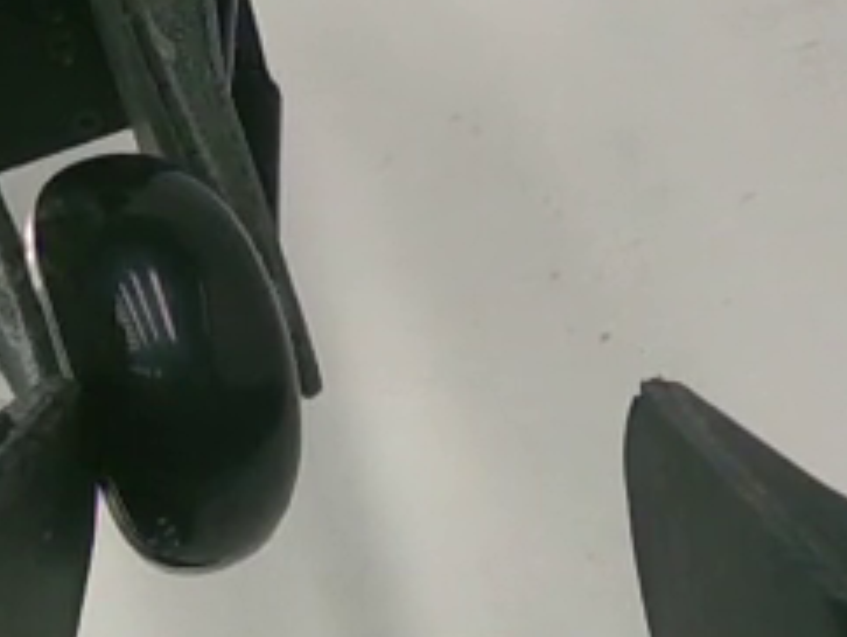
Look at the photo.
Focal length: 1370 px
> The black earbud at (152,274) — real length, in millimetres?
47 millimetres.
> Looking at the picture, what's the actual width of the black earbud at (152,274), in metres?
I'd say 0.022 metres.
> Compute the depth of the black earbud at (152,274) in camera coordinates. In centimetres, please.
Its depth is about 14.2 centimetres.
